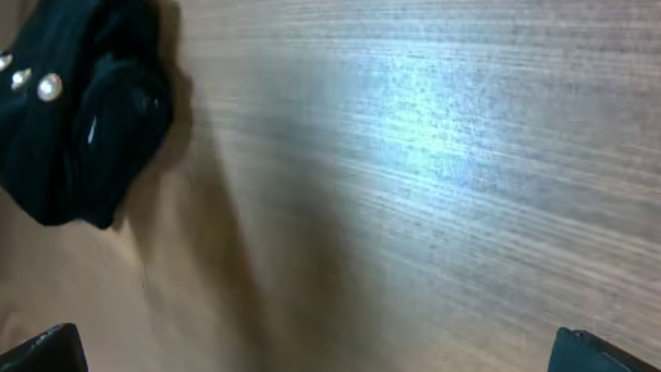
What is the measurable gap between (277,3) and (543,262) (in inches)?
8.91

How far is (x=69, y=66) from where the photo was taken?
1.309 ft

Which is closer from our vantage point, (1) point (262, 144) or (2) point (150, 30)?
(1) point (262, 144)

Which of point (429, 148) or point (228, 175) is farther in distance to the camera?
point (228, 175)

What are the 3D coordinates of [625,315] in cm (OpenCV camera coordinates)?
(10.7, 4.7, 17.6)

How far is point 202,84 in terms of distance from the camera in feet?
1.23

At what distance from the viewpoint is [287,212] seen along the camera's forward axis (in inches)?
11.92

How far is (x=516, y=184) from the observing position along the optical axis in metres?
0.20

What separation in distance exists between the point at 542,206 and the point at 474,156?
0.04 meters

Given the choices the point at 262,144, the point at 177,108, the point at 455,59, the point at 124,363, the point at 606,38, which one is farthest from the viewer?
the point at 124,363

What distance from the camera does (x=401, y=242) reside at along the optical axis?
24.4cm

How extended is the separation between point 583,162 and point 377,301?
0.396 feet

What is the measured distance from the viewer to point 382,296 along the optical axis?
0.25 metres

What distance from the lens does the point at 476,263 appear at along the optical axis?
216 millimetres

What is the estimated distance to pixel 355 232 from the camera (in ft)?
0.87

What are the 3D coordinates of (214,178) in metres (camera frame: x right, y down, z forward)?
(-0.086, -0.006, 0.359)

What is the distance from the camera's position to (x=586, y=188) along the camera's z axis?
0.18 metres

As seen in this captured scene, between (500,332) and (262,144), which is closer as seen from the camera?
(500,332)

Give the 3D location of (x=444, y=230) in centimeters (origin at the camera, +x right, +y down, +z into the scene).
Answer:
(5.3, 2.1, 22.7)

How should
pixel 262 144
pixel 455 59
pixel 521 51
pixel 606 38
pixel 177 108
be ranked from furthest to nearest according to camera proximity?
pixel 177 108 → pixel 262 144 → pixel 455 59 → pixel 521 51 → pixel 606 38

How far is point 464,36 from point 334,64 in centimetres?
8.2

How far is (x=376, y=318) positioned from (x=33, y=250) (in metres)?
0.60

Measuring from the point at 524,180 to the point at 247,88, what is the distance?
20.2 centimetres
